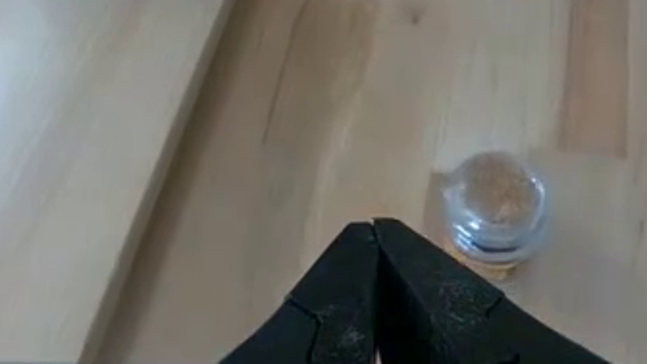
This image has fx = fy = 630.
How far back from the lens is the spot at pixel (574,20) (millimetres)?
Somewhere near 327 millimetres.
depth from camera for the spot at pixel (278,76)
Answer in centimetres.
I'd say 34.4 centimetres.
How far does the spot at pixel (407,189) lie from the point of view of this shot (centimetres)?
30.3 centimetres.
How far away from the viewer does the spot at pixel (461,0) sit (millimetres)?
I'd estimate 345 millimetres.
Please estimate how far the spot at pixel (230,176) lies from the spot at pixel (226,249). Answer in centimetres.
approx 4.0 centimetres
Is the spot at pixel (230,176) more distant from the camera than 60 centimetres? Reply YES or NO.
NO
